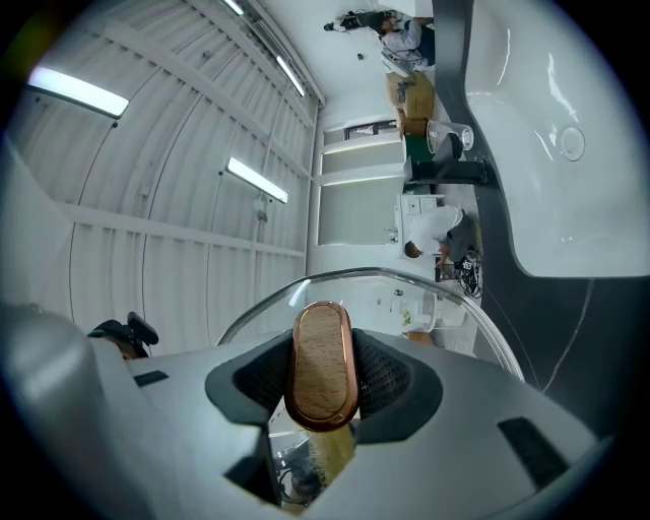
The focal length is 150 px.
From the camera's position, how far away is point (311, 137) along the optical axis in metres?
3.50

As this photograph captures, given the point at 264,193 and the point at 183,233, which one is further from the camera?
the point at 264,193

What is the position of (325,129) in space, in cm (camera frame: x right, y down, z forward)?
(1.6, -355.5, 357.5)

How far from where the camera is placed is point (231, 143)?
5.553 ft

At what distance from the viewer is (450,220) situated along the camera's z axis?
1.19 meters

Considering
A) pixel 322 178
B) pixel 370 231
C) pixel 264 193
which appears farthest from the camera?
pixel 322 178

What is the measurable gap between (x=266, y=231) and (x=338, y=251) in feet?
4.84

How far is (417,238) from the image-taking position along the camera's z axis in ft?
4.71

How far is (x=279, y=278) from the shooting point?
9.307ft

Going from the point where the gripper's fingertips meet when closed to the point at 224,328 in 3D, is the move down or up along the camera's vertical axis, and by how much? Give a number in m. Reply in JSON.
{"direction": "down", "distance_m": 0.916}

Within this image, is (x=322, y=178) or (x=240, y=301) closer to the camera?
(x=240, y=301)

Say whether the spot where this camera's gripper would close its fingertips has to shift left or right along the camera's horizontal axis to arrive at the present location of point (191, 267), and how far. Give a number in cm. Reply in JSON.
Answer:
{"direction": "left", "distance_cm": 147.6}

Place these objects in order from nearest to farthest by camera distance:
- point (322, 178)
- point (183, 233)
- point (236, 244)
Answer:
1. point (183, 233)
2. point (236, 244)
3. point (322, 178)

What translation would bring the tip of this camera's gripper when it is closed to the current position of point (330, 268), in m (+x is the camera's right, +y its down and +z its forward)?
(0.125, 0.206, 3.086)

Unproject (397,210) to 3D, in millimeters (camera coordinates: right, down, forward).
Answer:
(1305, -819, 2543)

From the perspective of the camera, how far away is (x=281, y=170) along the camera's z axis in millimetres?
2791

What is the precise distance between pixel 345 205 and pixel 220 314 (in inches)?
120.83

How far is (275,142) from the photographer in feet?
7.45

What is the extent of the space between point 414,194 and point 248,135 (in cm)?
302.0

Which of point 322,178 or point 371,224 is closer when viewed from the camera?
point 371,224

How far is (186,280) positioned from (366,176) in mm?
3643

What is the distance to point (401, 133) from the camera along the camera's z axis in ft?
7.62

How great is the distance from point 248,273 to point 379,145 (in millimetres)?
3937

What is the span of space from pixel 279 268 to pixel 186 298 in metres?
1.69

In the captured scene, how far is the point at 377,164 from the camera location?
121.44 inches

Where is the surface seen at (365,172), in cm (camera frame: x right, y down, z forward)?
(88.2, -185.0, 306.4)

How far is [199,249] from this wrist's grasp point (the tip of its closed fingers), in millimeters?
1988
